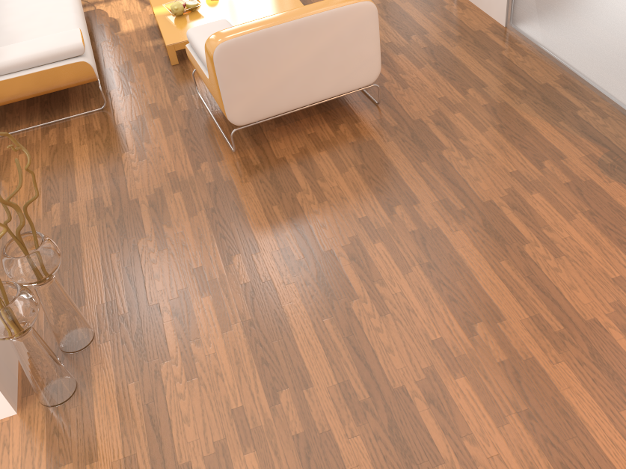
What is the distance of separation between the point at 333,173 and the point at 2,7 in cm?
292

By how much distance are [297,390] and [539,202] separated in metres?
1.46

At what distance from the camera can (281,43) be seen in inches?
132

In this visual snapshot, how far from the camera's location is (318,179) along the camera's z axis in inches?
134

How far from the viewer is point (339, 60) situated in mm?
3536

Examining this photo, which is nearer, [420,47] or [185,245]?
[185,245]

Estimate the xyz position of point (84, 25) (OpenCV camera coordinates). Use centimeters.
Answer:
(-154, -141, 452)

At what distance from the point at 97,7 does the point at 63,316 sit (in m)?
3.69

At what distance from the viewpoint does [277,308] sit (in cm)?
277

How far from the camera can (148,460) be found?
2314 mm

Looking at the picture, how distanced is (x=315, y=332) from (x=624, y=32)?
87.5 inches

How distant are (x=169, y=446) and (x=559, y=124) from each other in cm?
254

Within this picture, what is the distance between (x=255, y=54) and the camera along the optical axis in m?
3.33

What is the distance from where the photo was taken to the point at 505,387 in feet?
7.73

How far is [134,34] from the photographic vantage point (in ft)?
16.4

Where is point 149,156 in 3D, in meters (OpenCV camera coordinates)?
(-0.91, -0.44, 3.74)

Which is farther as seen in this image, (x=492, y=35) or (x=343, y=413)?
(x=492, y=35)

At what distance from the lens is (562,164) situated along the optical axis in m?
3.26

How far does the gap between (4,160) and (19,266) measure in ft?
5.86

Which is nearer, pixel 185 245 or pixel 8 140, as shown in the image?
pixel 185 245

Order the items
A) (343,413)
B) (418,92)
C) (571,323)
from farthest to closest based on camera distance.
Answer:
(418,92) → (571,323) → (343,413)

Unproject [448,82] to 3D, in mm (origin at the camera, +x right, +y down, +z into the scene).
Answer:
(810, -908, 3962)

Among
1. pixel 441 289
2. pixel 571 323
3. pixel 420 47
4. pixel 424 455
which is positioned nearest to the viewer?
pixel 424 455
